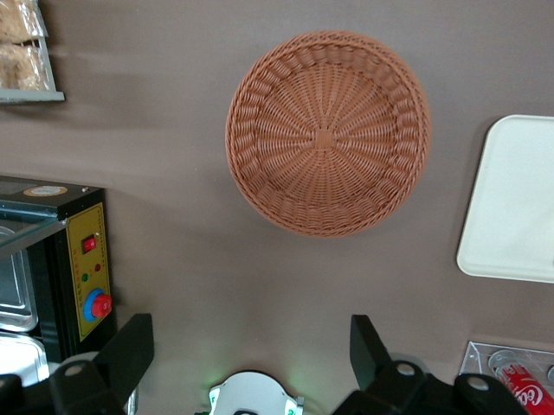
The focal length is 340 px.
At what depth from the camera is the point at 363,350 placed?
12.3cm

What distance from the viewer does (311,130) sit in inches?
20.73

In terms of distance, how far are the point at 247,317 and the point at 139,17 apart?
1.798 feet

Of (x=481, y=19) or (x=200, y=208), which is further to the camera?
(x=200, y=208)

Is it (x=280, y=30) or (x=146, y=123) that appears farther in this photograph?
(x=146, y=123)

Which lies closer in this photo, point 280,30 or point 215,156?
point 280,30

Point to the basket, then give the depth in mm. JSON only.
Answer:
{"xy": [327, 134], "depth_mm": 526}

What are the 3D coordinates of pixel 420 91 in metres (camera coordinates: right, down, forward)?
(0.188, -0.161, 0.445)

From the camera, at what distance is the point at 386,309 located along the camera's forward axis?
622 millimetres

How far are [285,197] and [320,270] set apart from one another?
6.08 inches

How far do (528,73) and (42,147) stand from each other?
0.788 meters

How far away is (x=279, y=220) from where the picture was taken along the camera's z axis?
0.534 meters

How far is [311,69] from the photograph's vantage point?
49.5cm

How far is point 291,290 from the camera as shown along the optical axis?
0.630 metres

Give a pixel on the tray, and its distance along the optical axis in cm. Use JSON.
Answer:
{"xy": [511, 199], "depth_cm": 53.5}

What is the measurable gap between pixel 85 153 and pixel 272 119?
33.8cm

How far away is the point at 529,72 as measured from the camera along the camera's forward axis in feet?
1.565

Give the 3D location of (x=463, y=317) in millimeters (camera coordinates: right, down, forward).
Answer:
(337, 194, 611)

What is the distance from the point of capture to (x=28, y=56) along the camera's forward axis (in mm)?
517
